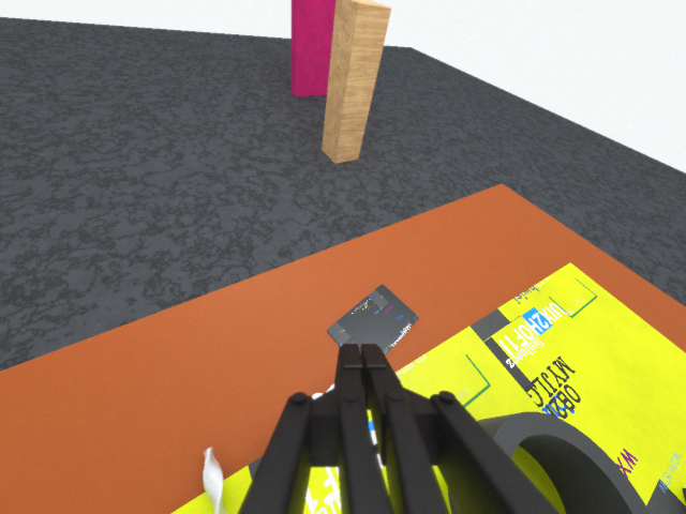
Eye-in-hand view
How long is a straight line from the fingertips to the card at [374, 321]?
=> Estimated at 5.1 inches.
How long is a straight line from the fingertips to the roll of tape at [566, 464]?
=> Estimated at 7.3 inches.
How long is a straight line from the fingertips to the spot at [657, 394]?
=> Estimated at 13.6 inches.
How long is a straight line from the fingertips to the spot at [478, 391]?
=> Estimated at 6.5 inches.
How long is a straight line from the fingertips to the spot at [364, 274]?
=> Estimated at 6.5 inches.
